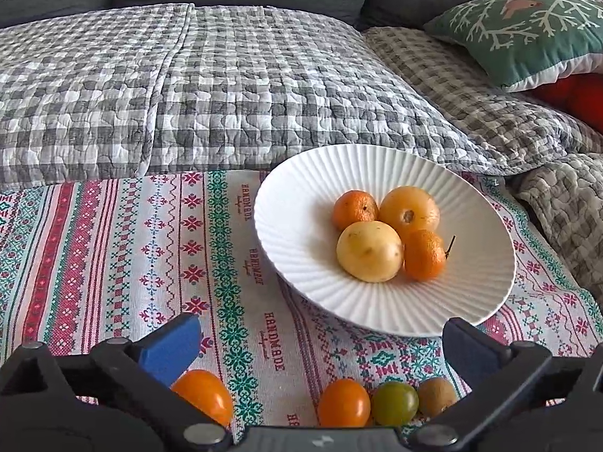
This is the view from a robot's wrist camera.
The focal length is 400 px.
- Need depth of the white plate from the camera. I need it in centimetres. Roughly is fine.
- Around 33 cm.
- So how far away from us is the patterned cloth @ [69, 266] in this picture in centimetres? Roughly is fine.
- Around 27 cm.
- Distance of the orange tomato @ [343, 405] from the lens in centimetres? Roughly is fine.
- Around 21 cm.
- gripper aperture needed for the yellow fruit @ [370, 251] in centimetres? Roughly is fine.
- Around 5 cm.
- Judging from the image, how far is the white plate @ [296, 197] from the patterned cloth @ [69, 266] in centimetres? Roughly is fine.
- Around 20 cm.
